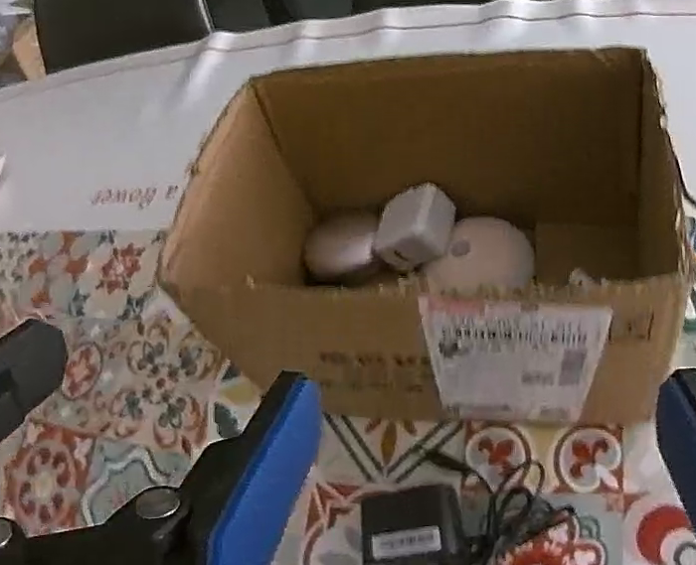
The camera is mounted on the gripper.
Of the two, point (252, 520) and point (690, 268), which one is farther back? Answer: Point (690, 268) is more distant.
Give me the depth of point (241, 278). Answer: Point (241, 278) sits about 351 mm away.
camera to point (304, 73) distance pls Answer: 342 mm.
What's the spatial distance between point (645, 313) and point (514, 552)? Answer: Close to 168 mm.
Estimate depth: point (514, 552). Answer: Roughly 305 mm.
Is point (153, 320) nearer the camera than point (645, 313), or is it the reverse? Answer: point (645, 313)
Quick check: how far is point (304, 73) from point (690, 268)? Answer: Close to 240 mm.
